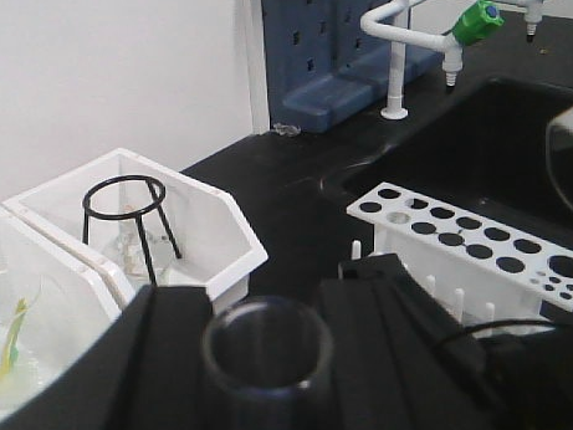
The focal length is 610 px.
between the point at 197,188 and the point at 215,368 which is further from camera The point at 197,188
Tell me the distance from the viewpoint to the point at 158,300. Around 11.1 cm
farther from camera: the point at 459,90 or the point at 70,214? The point at 459,90
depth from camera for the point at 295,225 Around 77.5 cm
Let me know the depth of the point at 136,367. Around 9.1 cm
